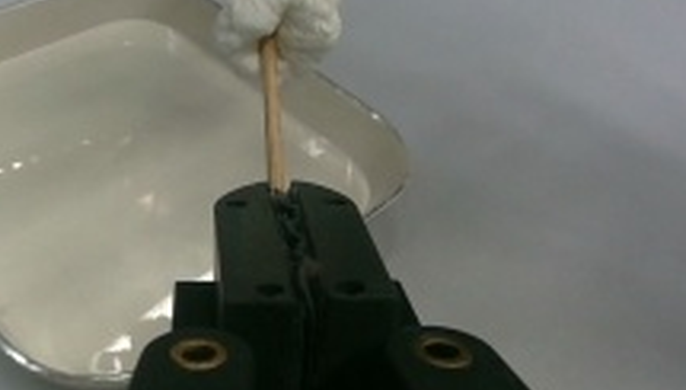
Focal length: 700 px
(1) Tell me how far it is between pixel (126, 39) and pixel (611, 20). Use centimetres. Number only.
Solution: 25.5
(2) Tell me how far it is between pixel (684, 97) and pixel (515, 155). Use centimetres. Number only.
Solution: 11.4
(3) Tell me how far it is between pixel (110, 39) and pixel (180, 356). Use centimetres. Number only.
Solution: 23.0
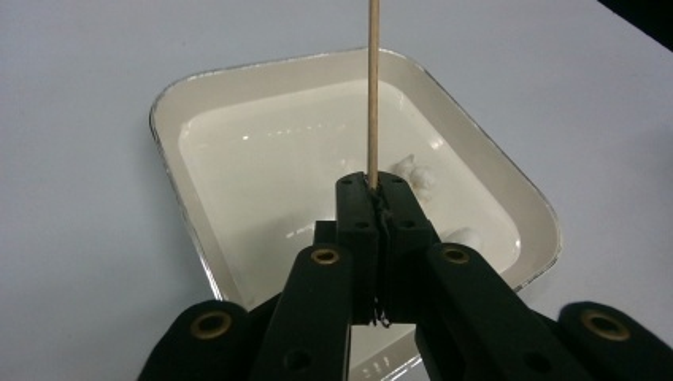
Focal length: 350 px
(4) Tell me how far it is between pixel (648, 75) and pixel (281, 129). Use centimetres. Number only.
Solution: 33.6
(5) Tell me how far it is between pixel (551, 261) and pixel (407, 221). Use centimetres. Number only.
Solution: 10.1
(6) Tell me how far it is between pixel (470, 46) and pixel (18, 210). Use centimetres. Number only.
Solution: 29.0
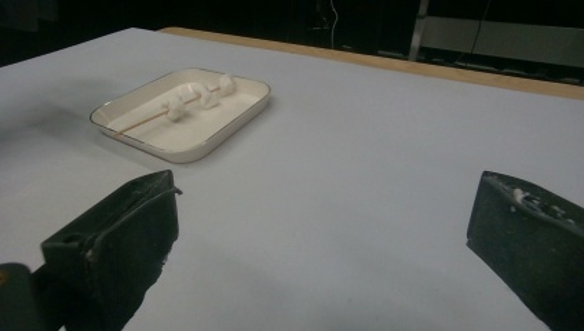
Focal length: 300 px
(7) Tell me how far it is between pixel (347, 301) and the tray near (186, 156). Use centimetres. Number only.
Solution: 17.2
(8) Tell me how far it is between pixel (270, 21) and pixel (291, 116). Use centimetres. Number only.
Solution: 139.8
(9) Tell me how far it is between pixel (204, 75) and pixel (225, 51). Use centimetres. Number only.
Solution: 13.1
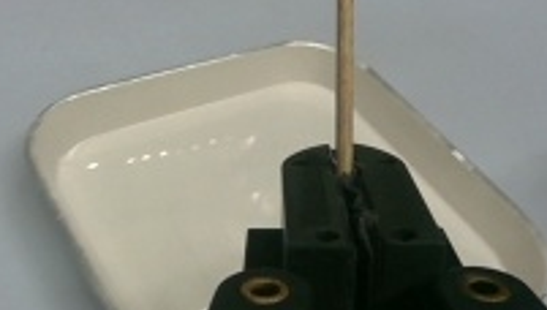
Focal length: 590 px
(10) Tell me how far it is between pixel (25, 118) and the shallow white tray near (156, 178). Use centimetres. Number only.
Solution: 5.8
(11) Tell me how far it is between pixel (148, 305) and pixel (156, 55). Use centimetres. Number only.
Solution: 12.9
(12) Tell me how far it is between pixel (542, 107) and pixel (412, 205). Use centimetres. Number only.
Solution: 25.6
